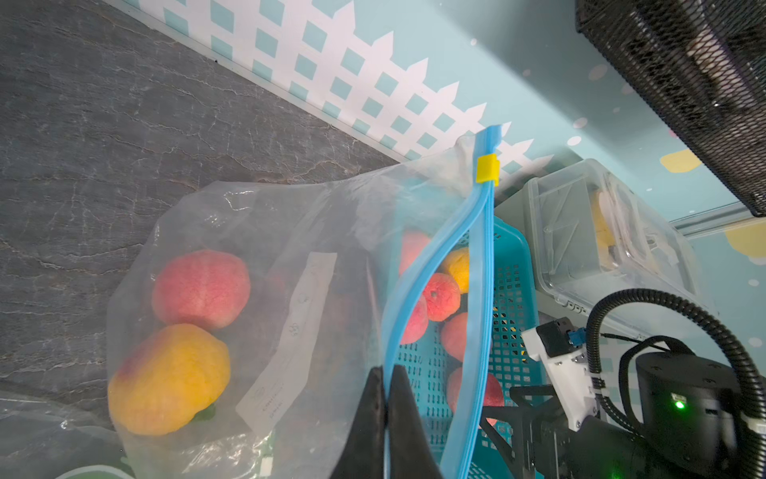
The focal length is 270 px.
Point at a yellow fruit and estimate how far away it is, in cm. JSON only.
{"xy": [171, 378], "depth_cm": 22.0}
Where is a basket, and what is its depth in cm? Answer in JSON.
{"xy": [520, 318], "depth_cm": 43.2}
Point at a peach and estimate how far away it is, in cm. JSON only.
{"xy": [200, 293], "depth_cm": 26.3}
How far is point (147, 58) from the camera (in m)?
0.35
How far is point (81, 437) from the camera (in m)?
0.22
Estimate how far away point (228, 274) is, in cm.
28.6
